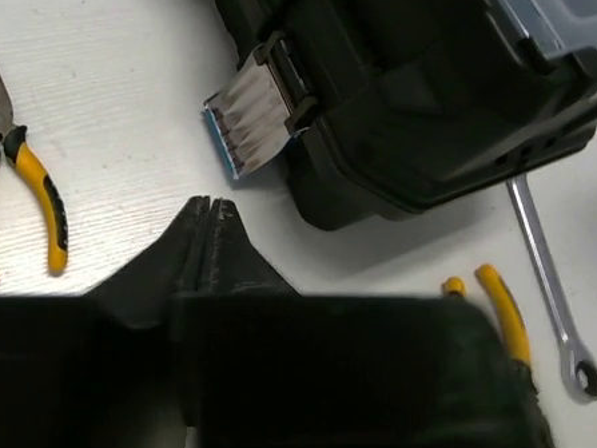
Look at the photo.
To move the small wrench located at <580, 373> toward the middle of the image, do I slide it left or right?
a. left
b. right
a
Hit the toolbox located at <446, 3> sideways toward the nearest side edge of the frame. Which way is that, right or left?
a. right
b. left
a
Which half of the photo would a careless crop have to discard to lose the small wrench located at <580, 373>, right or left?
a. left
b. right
b
